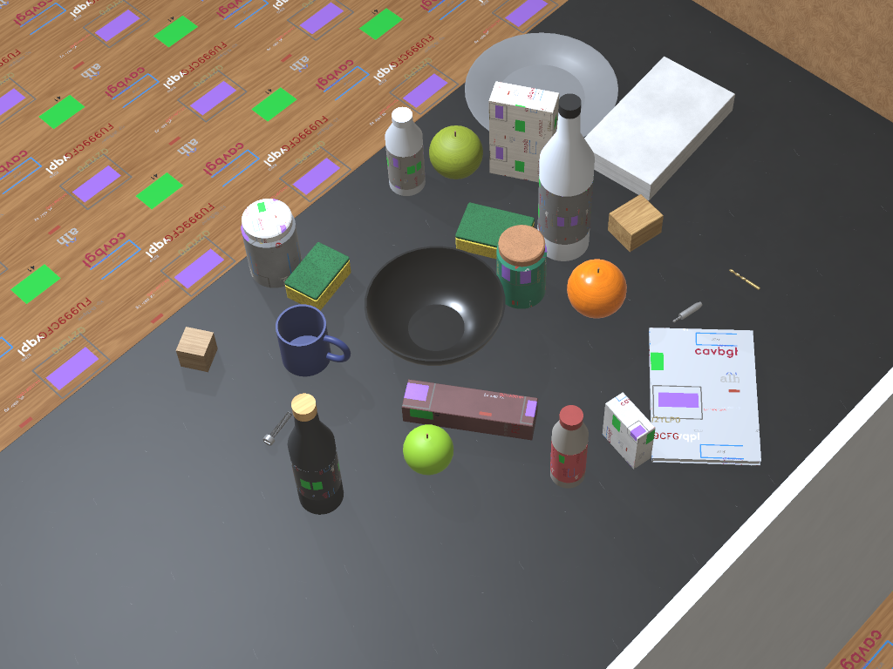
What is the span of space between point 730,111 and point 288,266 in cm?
73.9

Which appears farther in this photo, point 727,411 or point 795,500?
point 727,411

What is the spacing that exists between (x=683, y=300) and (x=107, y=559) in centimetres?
87.9

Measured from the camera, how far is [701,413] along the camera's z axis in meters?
2.193

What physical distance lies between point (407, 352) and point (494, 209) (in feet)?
0.880

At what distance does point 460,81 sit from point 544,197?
4.396 feet

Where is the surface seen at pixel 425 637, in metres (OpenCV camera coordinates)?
(-0.027, 0.382, 2.034)

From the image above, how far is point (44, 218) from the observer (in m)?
3.364

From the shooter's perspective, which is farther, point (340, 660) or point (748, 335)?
point (748, 335)

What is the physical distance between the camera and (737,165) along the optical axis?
96.50 inches

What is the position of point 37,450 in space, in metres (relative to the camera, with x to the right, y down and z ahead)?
(-0.559, 0.159, 2.205)

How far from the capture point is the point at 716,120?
8.121 ft

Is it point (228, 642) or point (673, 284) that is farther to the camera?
point (673, 284)

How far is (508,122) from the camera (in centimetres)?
234.9

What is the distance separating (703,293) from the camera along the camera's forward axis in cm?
231.9

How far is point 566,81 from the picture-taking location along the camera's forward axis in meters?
2.552

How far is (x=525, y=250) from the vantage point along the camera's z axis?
2227 mm

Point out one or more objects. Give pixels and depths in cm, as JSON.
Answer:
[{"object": "bottle", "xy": [569, 448], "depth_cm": 206.1}, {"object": "book", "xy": [704, 396], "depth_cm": 220.8}]
